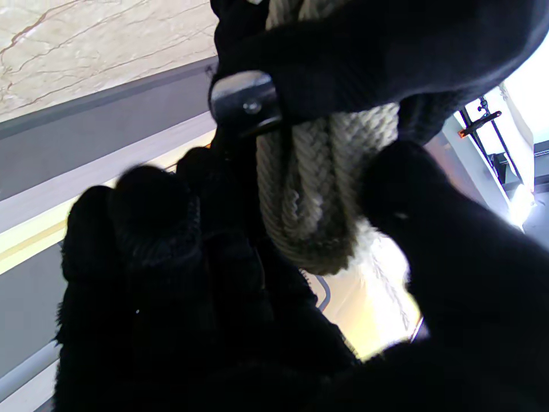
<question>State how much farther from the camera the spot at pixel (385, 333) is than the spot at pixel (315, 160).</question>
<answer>19.6 inches</answer>
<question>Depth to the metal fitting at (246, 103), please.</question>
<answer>2.8 inches</answer>
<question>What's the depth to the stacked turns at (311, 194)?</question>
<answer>3.6 inches</answer>
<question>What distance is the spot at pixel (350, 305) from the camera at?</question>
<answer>21.9 inches</answer>
